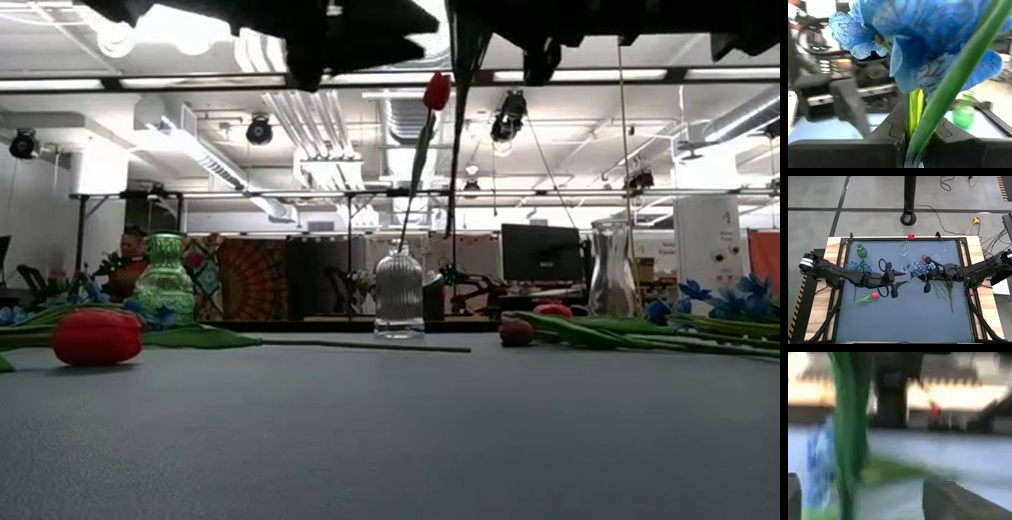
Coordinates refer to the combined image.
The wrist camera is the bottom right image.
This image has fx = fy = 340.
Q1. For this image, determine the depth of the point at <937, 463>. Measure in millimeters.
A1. Roughly 512 mm from the viewpoint.

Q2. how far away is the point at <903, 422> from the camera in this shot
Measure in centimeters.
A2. Its depth is about 58.6 cm.

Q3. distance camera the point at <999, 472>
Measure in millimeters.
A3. I'd say 502 mm.

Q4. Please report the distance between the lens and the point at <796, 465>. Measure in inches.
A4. It's about 19.4 in away.

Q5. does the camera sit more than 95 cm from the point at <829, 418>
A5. no

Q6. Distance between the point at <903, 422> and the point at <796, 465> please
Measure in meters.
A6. Close to 0.196 m.

